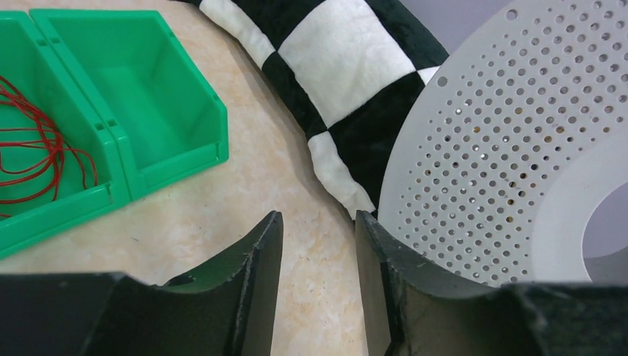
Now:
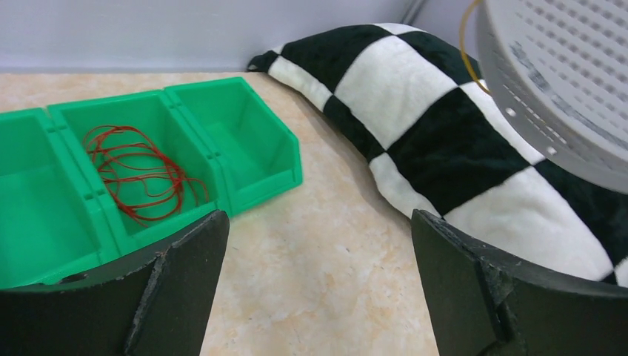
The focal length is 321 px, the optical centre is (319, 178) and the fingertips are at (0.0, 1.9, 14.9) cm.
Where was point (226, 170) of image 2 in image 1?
[125, 145]
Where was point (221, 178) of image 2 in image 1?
[116, 156]
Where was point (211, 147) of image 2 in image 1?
[103, 112]
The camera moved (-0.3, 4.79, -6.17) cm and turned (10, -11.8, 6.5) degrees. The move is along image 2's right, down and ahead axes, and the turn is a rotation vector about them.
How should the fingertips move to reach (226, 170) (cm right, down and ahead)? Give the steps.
In image 1: (125, 145)
Lens distortion: small
With the camera's turn undone = (125, 145) rotated by (-10, 11.8, -6.5) degrees = (207, 218)
Disparity in y = 218 - 170 = 48 px
Pixels from centre = 218 - 178 = 40 px
Depth = (focal length × move down - pixels from centre × move ahead) / disparity = (321 × 4.79 - 40 × (-6.17)) / 48 = (1537.59 - (-246.8)) / 48 = 1784.39 / 48 = 37.2 cm
Right of the camera = (x - centre x) × depth / focal length = (226 - 319) × 37.2 / 321 = -10.8 cm
Down from the camera = (y - centre y) × depth / focal length = (170 - 178) × 37.2 / 321 = -0.9 cm
Offset = (right, down, depth) - fingertips = (-10.8, -0.9, 37.2) - (0.0, 1.9, 14.9) = (-10.8, -2.8, 22.3) cm
Would the fingertips close on that exact spot? no
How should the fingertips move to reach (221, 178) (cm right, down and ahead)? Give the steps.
In image 1: (116, 156)
Lens distortion: small
With the camera's turn undone = (116, 156) rotated by (-10, 11.8, -6.5) degrees = (200, 229)
Disparity in y = 229 - 178 = 51 px
Pixels from centre = 229 - 178 = 51 px
Depth = (focal length × move down - pixels from centre × move ahead) / disparity = (321 × 4.79 - 51 × (-6.17)) / 51 = (1537.59 - (-314.67)) / 51 = 1852.26 / 51 = 36.3 cm
Right of the camera = (x - centre x) × depth / focal length = (221 - 319) × 36.3 / 321 = -11.1 cm
Down from the camera = (y - centre y) × depth / focal length = (178 - 178) × 36.3 / 321 = 0.0 cm
Offset = (right, down, depth) - fingertips = (-11.1, 0.0, 36.3) - (0.0, 1.9, 14.9) = (-11.1, -1.9, 21.4) cm
Would the fingertips close on that exact spot? no
